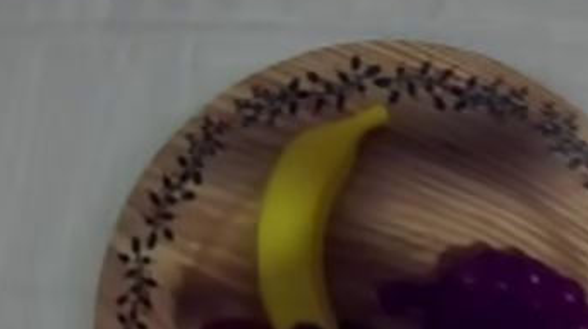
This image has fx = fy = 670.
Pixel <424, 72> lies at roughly 32.7 cm from the camera.
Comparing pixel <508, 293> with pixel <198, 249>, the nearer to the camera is pixel <508, 293>.
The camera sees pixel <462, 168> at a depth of 32.0 cm.
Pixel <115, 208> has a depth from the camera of 36.7 cm.
